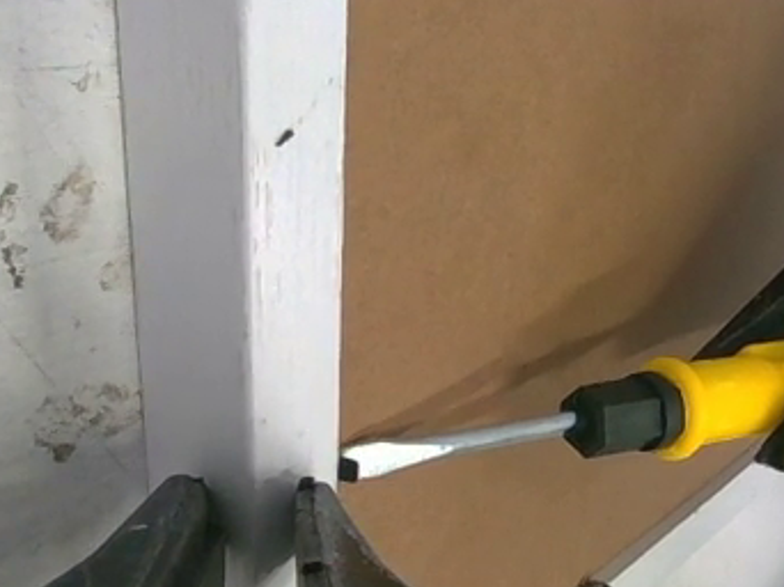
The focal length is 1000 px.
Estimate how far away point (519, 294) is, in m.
0.202
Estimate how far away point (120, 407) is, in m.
0.152
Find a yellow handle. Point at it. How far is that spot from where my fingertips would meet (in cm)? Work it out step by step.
Where the fingertips would meet: at (251, 499), depth ≈ 14.9 cm
Yellow handle: at (739, 390), depth ≈ 18.9 cm
Ahead = object depth - fingertip depth = 18.9 - 14.9 = 4.0 cm
Right of the fingertips ≈ 9.2 cm
Down from the fingertips ≈ -1.6 cm
Total distance = √(ahead² + right² + down²) = √(4.0² + 9.2² + (-1.6)²) = 10.2 cm
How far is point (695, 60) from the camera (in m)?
0.222
